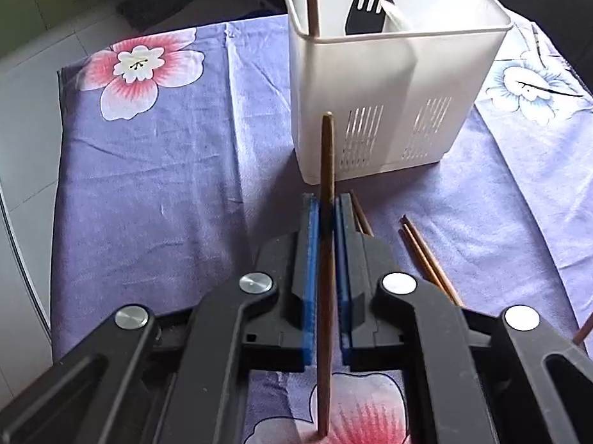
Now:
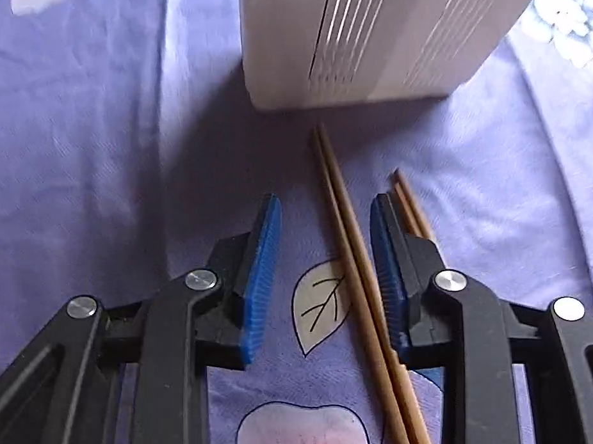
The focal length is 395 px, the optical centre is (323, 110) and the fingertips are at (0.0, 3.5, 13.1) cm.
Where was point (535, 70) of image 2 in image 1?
[504, 134]
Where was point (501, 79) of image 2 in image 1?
[475, 145]
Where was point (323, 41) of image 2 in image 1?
[349, 140]
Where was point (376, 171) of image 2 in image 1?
[390, 217]
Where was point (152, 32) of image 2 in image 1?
[226, 136]
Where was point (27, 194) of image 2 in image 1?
[143, 250]
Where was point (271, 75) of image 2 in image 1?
[317, 163]
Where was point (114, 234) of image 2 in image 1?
[216, 272]
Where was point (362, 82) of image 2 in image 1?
[376, 160]
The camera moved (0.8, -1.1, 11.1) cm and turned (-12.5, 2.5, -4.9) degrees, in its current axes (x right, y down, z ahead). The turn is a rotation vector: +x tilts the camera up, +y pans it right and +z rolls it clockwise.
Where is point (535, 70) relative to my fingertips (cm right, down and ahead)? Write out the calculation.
In image 1: (504, 134)
Lens distortion: too large to triangulate
Depth ≈ 27.4 cm
Right of the camera ≈ 16.4 cm
Down from the camera ≈ -3.2 cm
From the fingertips = (right, down, depth) − fingertips = (16.4, -3.2, 27.4) − (0.0, 3.5, 13.1) = (16.4, -6.7, 14.3) cm
Would closing now pinch that exact spot? no
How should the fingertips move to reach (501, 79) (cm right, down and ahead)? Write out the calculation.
In image 1: (475, 145)
Lens distortion: significant, but it mostly cancels in the depth
Without the rotation = (475, 145) rotated by (12.5, -2.5, 4.9) degrees = (456, 71)
Parallax in x = 456 − 501 = -45 px
Pixels from centre = 456 − 323 = 133 px
Depth = (focal length × move right − pixels from centre × move ahead) ÷ parallax = (395 × 0.8 − 133 × 11.1) ÷ (-45) = (316 − 1476.3) ÷ (-45) = -1160.3 ÷ (-45) = 25.8 cm
Right of the camera ≈ 12.5 cm
Down from the camera ≈ -2.3 cm
From the fingertips = (right, down, depth) − fingertips = (12.5, -2.3, 25.8) − (0.0, 3.5, 13.1) = (12.5, -5.8, 12.7) cm
Would closing now pinch that exact spot? no
